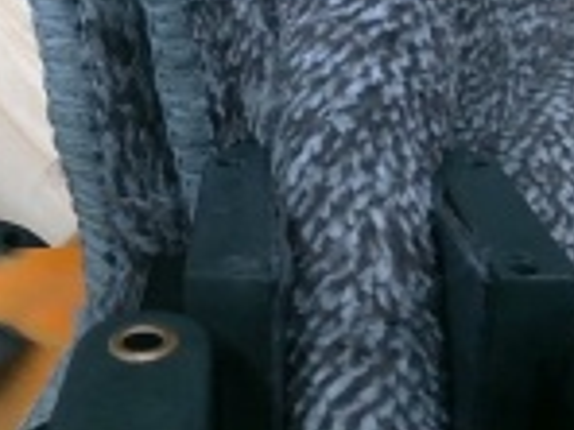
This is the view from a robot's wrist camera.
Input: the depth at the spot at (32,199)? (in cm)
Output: roughly 23.8 centimeters
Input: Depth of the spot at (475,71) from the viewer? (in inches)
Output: roughly 3.9 inches
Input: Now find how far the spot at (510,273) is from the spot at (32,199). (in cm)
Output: roughly 18.8 centimeters
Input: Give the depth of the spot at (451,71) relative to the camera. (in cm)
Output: roughly 9.4 centimeters
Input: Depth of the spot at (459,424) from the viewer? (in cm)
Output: roughly 8.0 centimeters
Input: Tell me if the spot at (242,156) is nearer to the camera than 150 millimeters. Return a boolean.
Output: true
